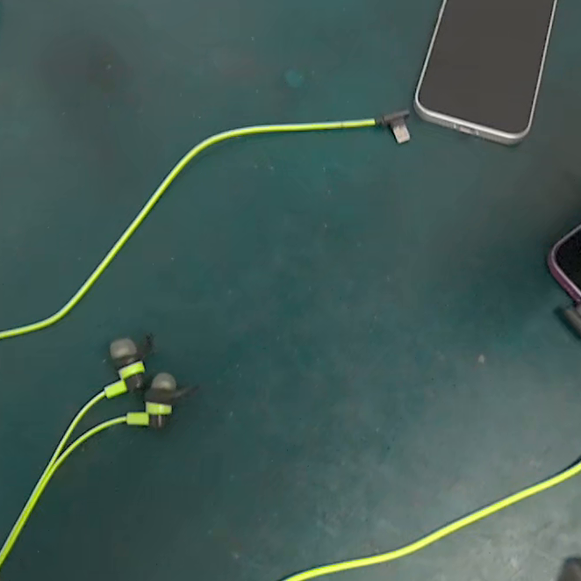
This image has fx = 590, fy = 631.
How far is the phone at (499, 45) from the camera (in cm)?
37.1
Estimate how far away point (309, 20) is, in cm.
39.8
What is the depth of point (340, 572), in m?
0.261
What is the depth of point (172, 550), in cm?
26.4
